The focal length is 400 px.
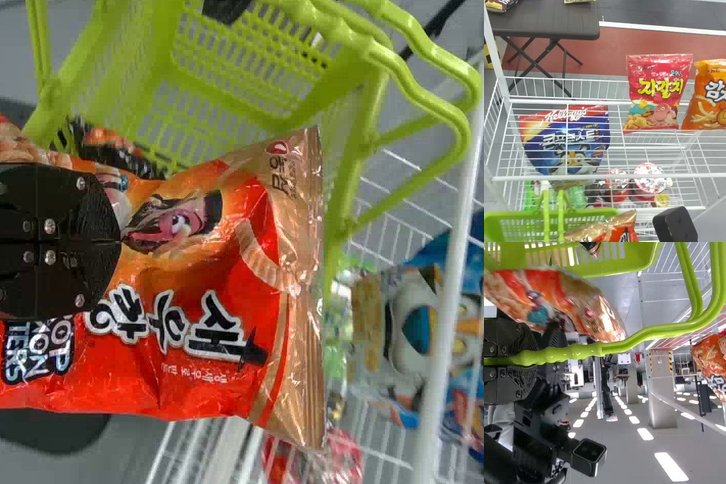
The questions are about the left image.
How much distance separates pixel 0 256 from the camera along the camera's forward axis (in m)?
0.113

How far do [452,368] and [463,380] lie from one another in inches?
0.57

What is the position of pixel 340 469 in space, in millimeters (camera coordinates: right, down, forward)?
(135, 315, 547)

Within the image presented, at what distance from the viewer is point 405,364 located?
0.435m

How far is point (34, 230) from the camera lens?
126mm

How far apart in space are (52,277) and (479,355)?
1.269ft

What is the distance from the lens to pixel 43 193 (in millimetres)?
128

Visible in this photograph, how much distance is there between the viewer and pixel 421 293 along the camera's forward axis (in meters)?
0.454

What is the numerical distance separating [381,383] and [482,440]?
11.4 centimetres

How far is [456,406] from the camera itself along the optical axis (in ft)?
1.261

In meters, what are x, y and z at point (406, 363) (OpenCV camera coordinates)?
(0.181, 0.133, 0.434)

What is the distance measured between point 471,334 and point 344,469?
286 mm

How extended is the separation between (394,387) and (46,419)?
0.604 m

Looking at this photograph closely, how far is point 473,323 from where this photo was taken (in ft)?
1.298

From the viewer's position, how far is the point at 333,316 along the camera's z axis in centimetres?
75.1

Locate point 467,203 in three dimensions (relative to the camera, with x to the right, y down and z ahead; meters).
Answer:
(0.167, -0.029, 0.292)

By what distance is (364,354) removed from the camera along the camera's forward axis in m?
0.495
